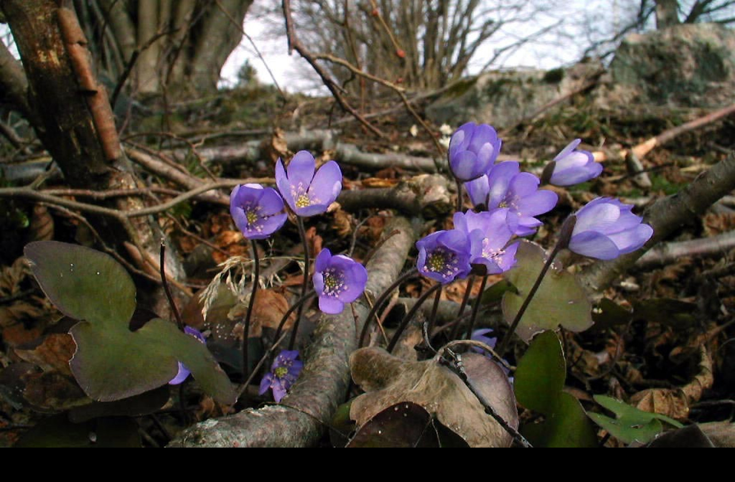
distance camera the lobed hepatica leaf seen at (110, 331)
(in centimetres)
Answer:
Approximately 30.1 cm
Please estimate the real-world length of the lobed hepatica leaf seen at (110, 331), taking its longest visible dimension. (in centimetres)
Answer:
Approximately 9.9 cm
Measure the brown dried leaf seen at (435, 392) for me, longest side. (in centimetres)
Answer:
Approximately 6.3 cm
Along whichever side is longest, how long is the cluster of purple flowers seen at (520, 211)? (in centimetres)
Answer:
Approximately 9.8 cm
